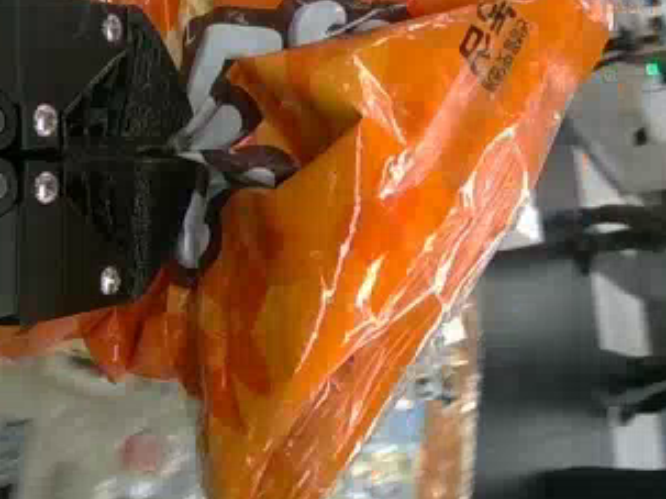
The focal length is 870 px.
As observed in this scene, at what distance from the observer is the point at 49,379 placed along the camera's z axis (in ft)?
1.12

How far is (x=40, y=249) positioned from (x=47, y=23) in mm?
35

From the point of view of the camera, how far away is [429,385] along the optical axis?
1.156 ft

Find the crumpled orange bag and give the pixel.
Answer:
[370,264]

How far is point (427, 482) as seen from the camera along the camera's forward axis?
13.58 inches

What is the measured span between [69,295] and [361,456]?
0.21 metres

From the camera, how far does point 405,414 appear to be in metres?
0.35

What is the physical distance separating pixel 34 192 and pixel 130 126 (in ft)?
0.10

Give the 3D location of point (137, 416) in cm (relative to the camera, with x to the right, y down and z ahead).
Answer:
(-6.9, 6.0, 34.1)

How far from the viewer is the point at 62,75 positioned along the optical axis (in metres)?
0.14

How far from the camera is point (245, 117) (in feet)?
0.60

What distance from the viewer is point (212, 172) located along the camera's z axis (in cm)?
18.3

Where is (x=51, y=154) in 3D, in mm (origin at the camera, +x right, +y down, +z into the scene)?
(-43, -15, 144)

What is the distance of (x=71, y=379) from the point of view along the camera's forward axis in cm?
34.3
